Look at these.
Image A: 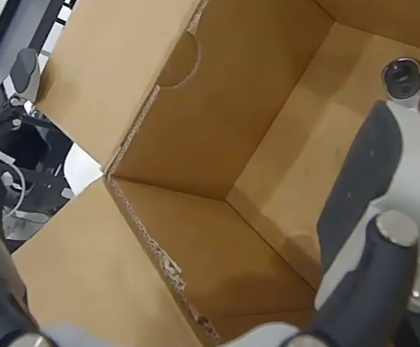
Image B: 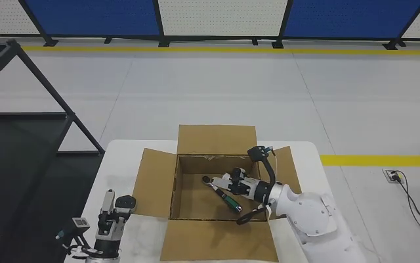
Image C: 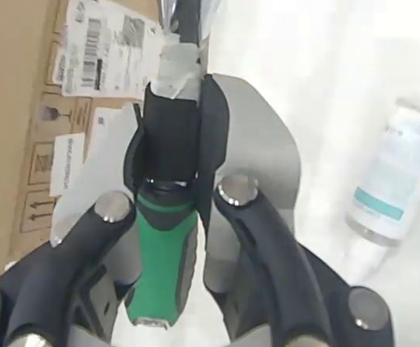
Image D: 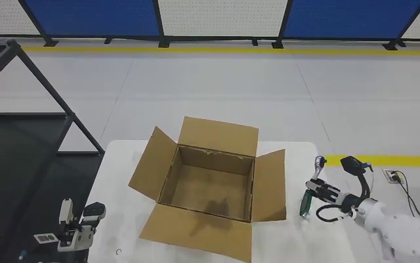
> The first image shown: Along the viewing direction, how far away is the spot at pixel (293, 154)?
Close to 38.6 cm.
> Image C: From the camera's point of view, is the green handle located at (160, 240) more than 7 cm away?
Yes.
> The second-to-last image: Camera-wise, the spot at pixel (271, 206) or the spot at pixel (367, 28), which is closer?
The spot at pixel (271, 206) is closer.
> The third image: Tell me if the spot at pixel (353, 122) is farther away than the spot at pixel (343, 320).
Yes.
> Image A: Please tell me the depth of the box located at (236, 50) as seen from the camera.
About 31.9 cm.
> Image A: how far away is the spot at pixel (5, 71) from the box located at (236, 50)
About 63.9 cm apart.
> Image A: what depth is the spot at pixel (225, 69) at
Estimated at 32.4 cm.
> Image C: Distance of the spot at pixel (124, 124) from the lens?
10.9 cm or so.
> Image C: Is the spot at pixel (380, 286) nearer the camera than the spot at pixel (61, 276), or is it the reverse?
It looks like the spot at pixel (61, 276) is nearer.
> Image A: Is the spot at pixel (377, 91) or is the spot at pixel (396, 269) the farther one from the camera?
The spot at pixel (377, 91) is the more distant one.
